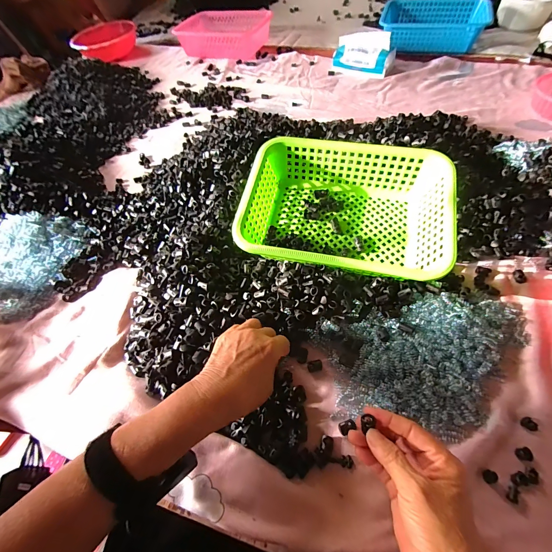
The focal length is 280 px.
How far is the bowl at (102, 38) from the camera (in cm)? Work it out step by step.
Opposite edges: (69, 46), (136, 35)
Actual span ~ 25.7 cm
Apparent span = sqrt((136 - 69)**2 + (46 - 35)**2) = 68 px
Depth = focal length * actual span / apparent span = 280 * 25.7 / 68 = 105.8 cm
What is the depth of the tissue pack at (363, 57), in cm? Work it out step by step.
Opposite edges: (332, 55), (395, 55)
Actual span ~ 18.0 cm
Apparent span = 395 - 332 = 63 px
Depth = focal length * actual span / apparent span = 280 * 18.0 / 63 = 80.0 cm
